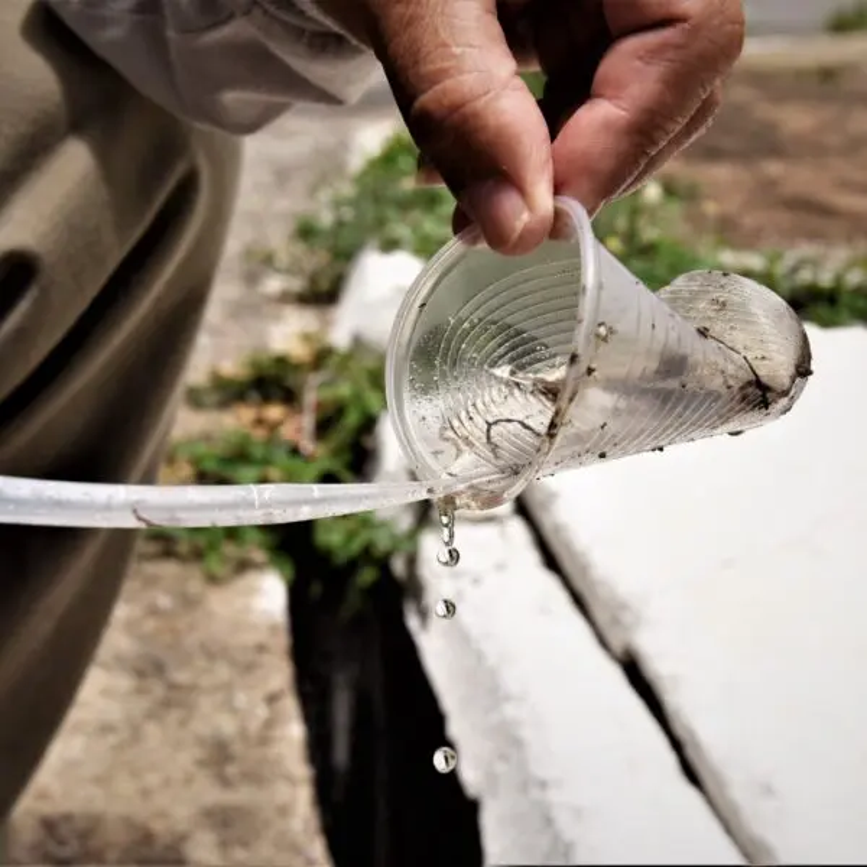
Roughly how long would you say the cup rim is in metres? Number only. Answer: 0.062
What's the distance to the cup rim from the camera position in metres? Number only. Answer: 0.423
